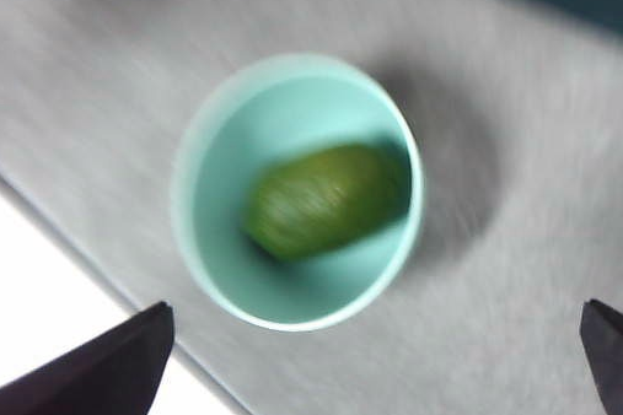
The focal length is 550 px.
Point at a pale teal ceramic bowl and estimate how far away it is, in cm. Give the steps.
Pixel: (286, 107)
Endpoints: (203, 287), (390, 99)
Span in the image = sqrt((390 - 203)**2 + (287 - 99)**2) = 265 px
Physical span ~ 11.8 cm
Depth = focal length * physical span / span in the image = 550 * 11.8 / 265 = 24.5 cm
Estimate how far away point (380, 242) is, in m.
0.277
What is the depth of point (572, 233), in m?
0.252
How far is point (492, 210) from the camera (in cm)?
26.7
